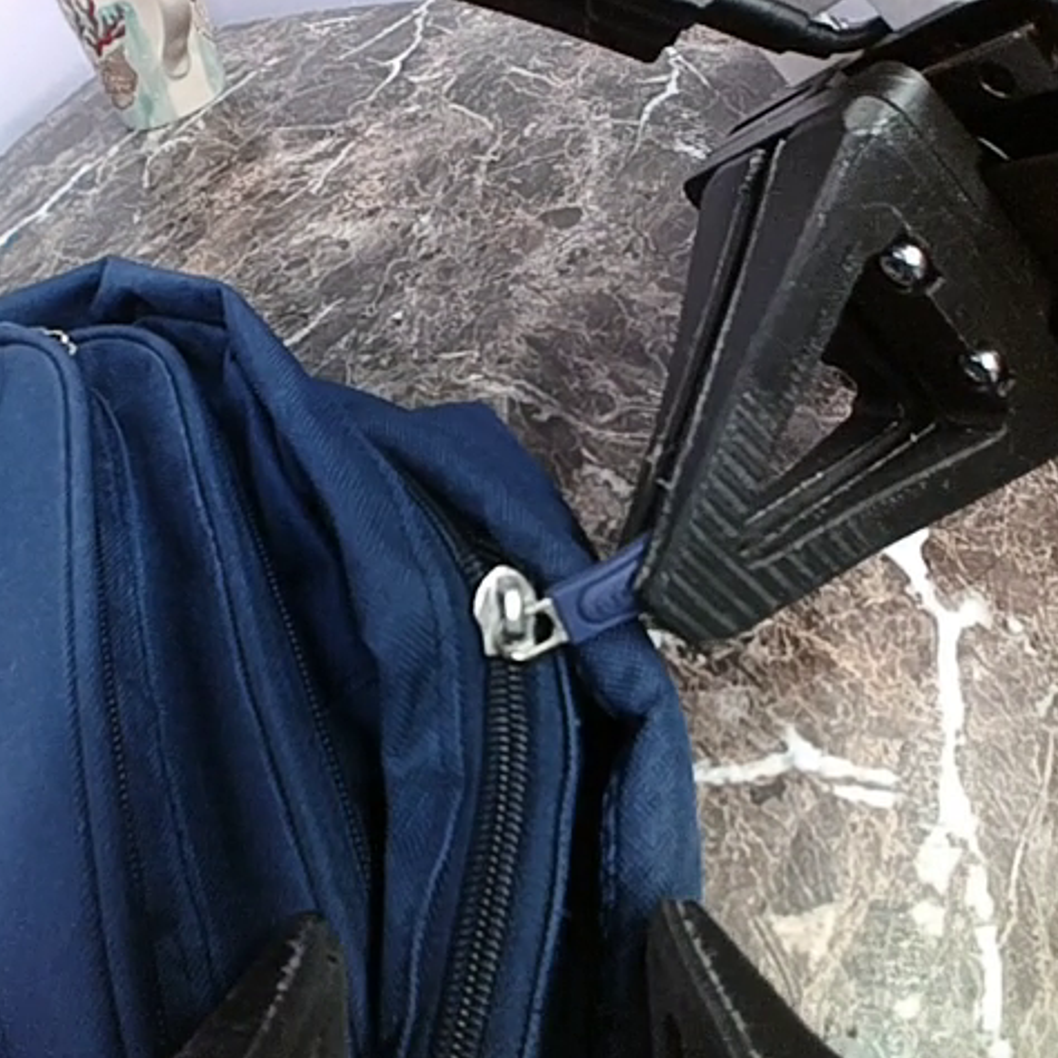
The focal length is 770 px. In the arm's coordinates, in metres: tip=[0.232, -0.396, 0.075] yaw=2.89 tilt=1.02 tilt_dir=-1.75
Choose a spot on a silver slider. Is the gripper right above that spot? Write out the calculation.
Silver slider: at (512, 612)
Where the gripper would land: (499, 942)
Offset right in the picture ≈ 0.003 m
Offset up in the picture ≈ 0.047 m
Picture right, in the arm's axes = (cos(yaw), sin(yaw)) = (cos(2.89), sin(2.89)) = (-0.969, 0.249)
Picture up, in the arm's axes = (-sin(yaw), cos(yaw)) = (-0.249, -0.969)
Move = offset right × picture right + offset up × picture up = 0.003 × (-0.969, 0.249) + 0.047 × (-0.249, -0.969) = (-0.015, -0.045) m
Goal = tip + move = (0.232, -0.396) + (-0.015, -0.045) = (0.217, -0.441) m
Length of the move = √((-0.015)² + (-0.045)²) = 0.047 m
Lined up (within 0.02 m)? 0.047 ≥ 0.02, so no
